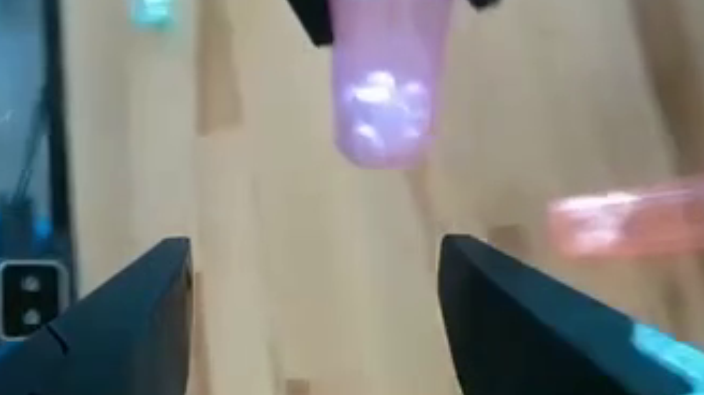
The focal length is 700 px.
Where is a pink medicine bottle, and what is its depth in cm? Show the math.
Pixel: (692, 215)
Edges: (658, 186), (664, 255)
Size in the image = √((664 - 658)² + (255 - 186)²) = 69 px
Physical size ≈ 2.4 cm
Distance = focal length × physical size / size in the image = 700 × 2.4 / 69 = 24.3 cm
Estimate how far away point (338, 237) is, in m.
0.314
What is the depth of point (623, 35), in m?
0.257
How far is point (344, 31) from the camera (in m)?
0.124
